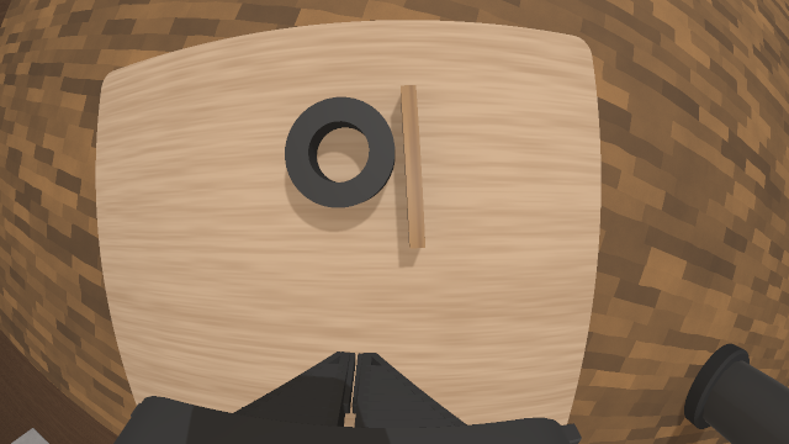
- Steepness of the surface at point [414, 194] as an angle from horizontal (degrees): 0
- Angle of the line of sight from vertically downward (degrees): 6
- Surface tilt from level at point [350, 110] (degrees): 0
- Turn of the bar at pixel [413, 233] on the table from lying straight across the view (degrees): 87
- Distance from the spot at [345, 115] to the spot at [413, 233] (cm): 7
